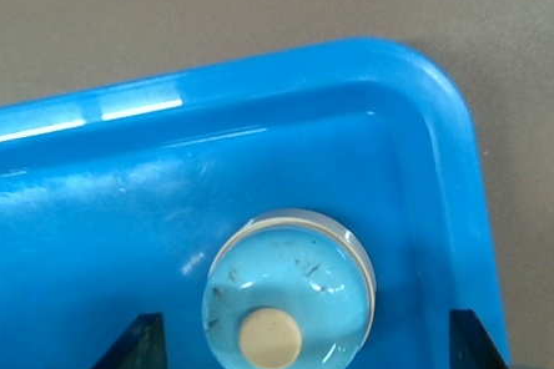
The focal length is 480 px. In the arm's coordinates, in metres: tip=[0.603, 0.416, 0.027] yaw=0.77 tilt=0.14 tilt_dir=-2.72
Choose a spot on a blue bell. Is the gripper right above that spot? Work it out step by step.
Blue bell: pixel (288, 301)
Going straight down, the gripper lands at: (306, 319)
Gap right in the image ≈ -0.003 m
Gap up in the image ≈ 0.011 m
Image right, in the arm's axes = (cos(yaw), sin(yaw)) = (cos(0.77), sin(0.77)) = (0.718, 0.696)
Image up, in the arm's axes = (-sin(yaw), cos(yaw)) = (-0.696, 0.718)
Move = gap right * image right + gap up * image up = -0.003 * (0.718, 0.696) + 0.011 * (-0.696, 0.718) = (-0.010, 0.006) m
Goal = tip + move = (0.603, 0.416) + (-0.010, 0.006) = (0.593, 0.422) m
Length of the move = sqrt((-0.010)^2 + 0.006^2) = 0.012 m
Lined up (within 0.02 m)? 0.012 < 0.02, so yes
